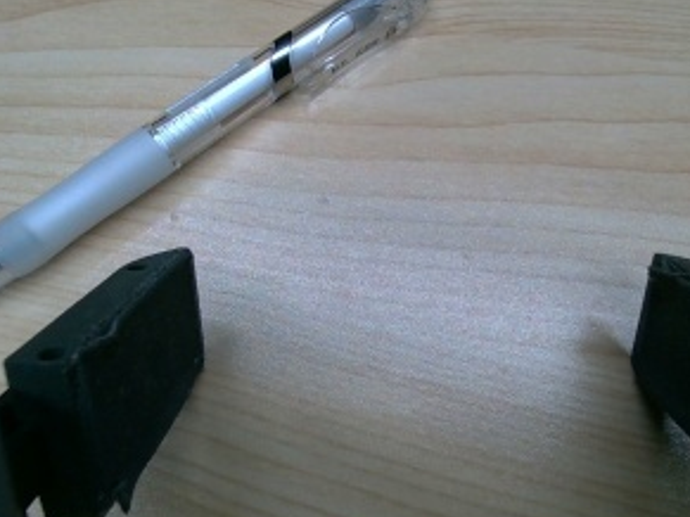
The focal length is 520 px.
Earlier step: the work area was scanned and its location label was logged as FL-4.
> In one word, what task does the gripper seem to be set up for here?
Grasping
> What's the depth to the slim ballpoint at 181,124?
~116 millimetres
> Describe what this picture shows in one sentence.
A pen with a clear barrel and a pale grip lies on a light wood-grain surface, with two black gripper fingers in the foreground.
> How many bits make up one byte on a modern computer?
Eight bits
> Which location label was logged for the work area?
FL-4
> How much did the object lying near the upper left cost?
Can't tell from the photo
